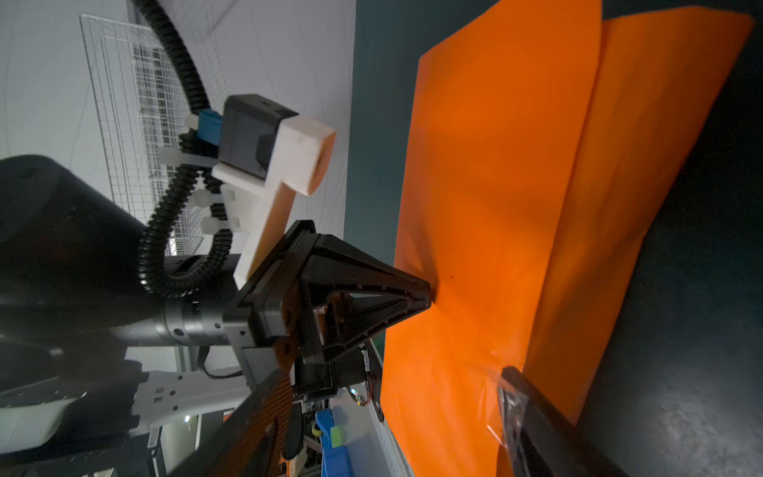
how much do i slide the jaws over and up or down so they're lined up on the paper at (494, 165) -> Right by 53 millimeters and up by 57 millimeters
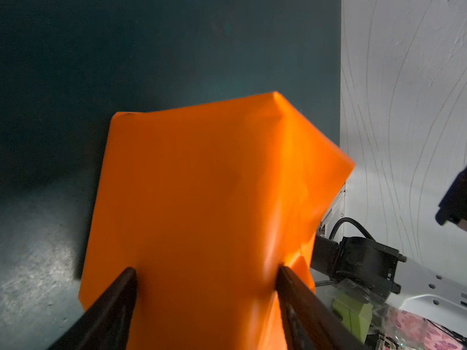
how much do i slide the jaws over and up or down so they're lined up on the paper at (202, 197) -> Left by 2 millimeters and up by 39 millimeters
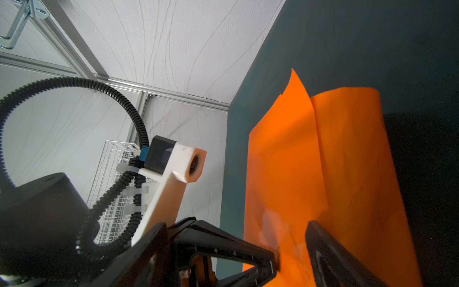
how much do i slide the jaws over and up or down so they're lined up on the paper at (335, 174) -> Right by 65 millimeters and up by 25 millimeters
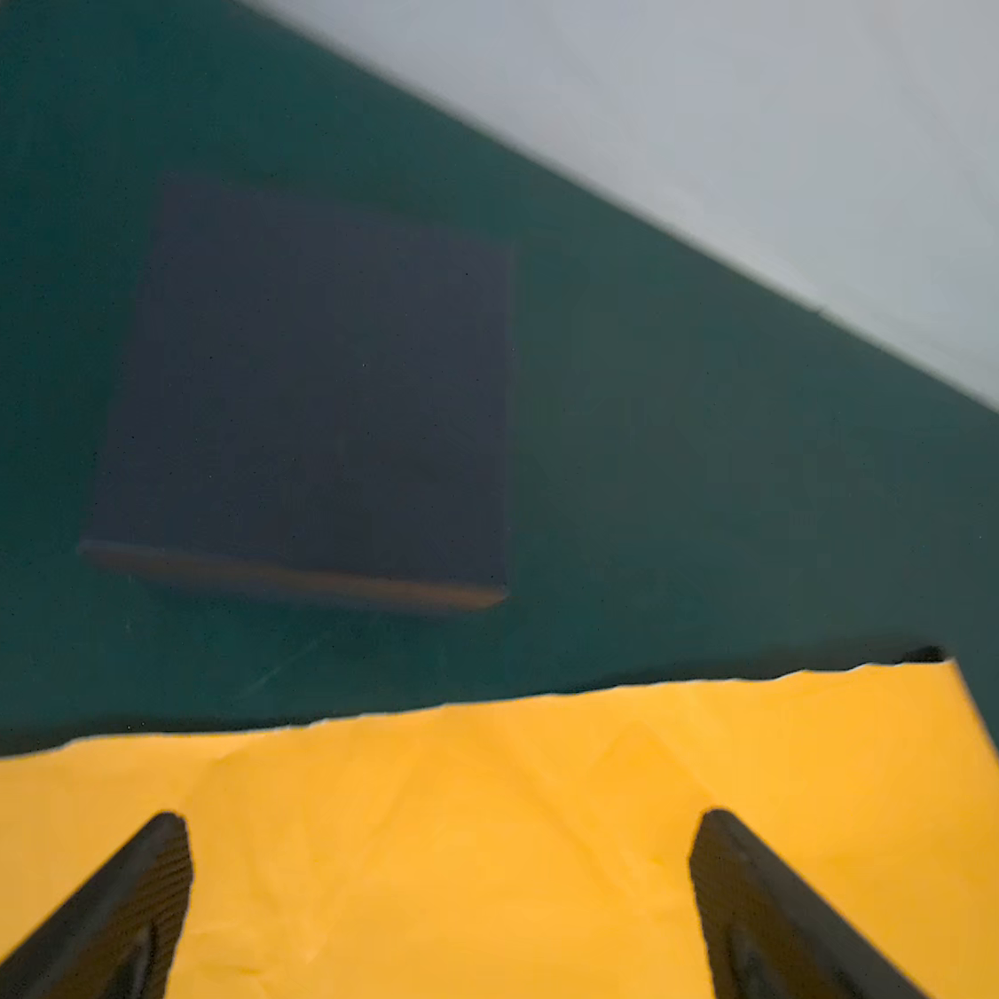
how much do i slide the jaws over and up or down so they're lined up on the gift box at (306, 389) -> Left by 46 millimeters and up by 34 millimeters
